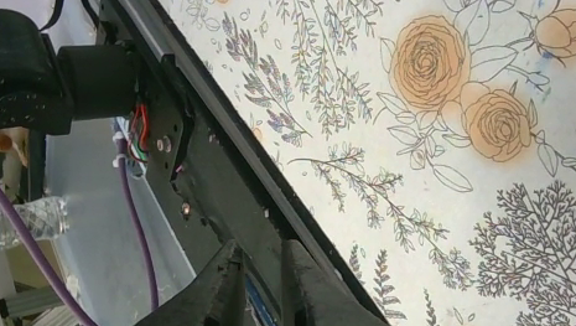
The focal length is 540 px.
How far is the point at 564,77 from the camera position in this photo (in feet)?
0.61

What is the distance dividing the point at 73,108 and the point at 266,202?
18.7 cm

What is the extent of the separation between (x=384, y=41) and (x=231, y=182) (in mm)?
166

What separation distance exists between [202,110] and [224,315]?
316 mm

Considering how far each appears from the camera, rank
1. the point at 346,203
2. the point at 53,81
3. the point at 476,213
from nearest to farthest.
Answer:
the point at 476,213 → the point at 346,203 → the point at 53,81

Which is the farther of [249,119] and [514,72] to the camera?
[249,119]

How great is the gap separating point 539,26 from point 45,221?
764 millimetres

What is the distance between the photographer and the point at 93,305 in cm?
74.7

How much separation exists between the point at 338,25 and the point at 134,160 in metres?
0.30

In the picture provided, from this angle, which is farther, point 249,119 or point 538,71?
point 249,119

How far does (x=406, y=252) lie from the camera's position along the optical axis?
0.828ft

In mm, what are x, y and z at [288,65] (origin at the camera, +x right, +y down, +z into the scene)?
(0, -55, 307)

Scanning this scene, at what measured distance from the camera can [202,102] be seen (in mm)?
398

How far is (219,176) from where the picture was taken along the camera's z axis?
1.264ft

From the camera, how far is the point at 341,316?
0.09 m

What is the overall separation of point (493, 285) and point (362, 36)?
12.6 centimetres

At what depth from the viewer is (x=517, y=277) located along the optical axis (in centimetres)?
20.8

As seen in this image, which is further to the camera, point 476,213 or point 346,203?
point 346,203

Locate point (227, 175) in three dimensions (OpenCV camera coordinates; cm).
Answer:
(-4.3, 0.9, 37.6)

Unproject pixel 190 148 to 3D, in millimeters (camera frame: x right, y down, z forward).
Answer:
(-77, -11, 420)

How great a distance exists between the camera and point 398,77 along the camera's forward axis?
244 millimetres

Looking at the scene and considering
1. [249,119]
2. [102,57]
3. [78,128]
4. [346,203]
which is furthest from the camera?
[78,128]

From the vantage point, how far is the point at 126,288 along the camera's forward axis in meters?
0.60
